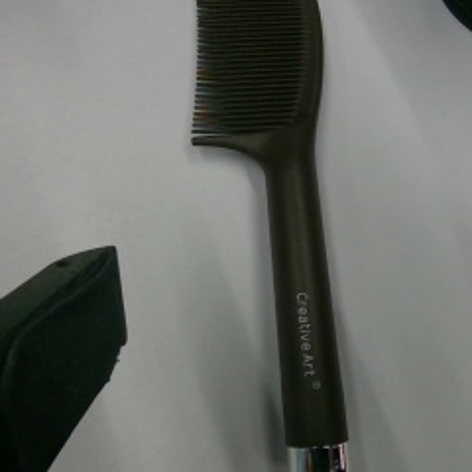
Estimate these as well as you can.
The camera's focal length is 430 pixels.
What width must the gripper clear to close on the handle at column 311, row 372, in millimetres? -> 18 mm.
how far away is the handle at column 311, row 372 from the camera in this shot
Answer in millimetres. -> 127 mm.
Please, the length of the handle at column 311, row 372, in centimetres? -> 9.1 cm.
